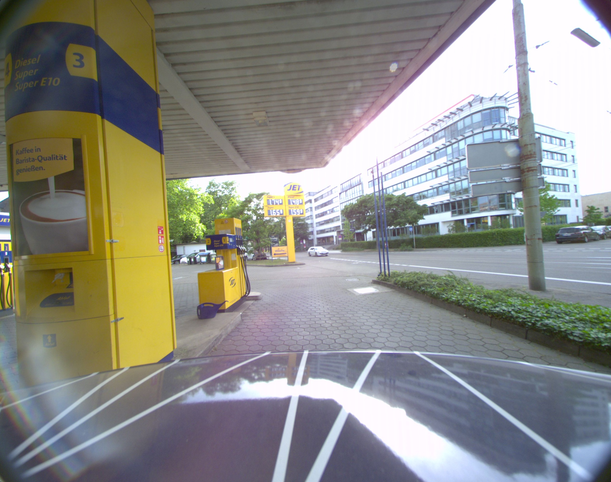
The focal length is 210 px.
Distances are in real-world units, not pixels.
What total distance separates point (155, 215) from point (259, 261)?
898 inches

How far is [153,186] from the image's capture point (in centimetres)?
262

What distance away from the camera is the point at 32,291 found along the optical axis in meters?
1.73

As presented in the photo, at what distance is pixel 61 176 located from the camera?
1.77m

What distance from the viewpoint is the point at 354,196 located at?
58856mm

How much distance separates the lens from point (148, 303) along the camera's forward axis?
2.42 meters

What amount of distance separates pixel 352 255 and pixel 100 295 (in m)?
28.3

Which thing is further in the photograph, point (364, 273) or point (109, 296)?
point (364, 273)

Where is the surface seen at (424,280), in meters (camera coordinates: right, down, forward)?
(3.47, 1.10, 6.34)

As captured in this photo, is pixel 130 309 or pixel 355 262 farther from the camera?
pixel 355 262

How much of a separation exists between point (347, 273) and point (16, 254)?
12410 millimetres

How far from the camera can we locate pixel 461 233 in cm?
2640

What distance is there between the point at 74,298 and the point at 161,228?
1160mm

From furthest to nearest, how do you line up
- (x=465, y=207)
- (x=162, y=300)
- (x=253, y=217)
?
(x=465, y=207), (x=253, y=217), (x=162, y=300)

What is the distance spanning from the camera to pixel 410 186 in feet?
139

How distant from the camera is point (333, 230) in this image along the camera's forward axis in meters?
71.9

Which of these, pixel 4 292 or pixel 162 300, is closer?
pixel 4 292

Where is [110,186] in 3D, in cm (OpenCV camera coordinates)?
(-189, -54, 208)

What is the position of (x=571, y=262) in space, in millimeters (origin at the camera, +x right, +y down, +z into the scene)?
(13876, 990, 11232)

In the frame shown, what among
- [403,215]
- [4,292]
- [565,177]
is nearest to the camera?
[4,292]

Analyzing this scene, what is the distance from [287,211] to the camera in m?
20.8

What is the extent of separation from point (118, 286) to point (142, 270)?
313 mm

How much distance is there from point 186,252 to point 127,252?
126 feet
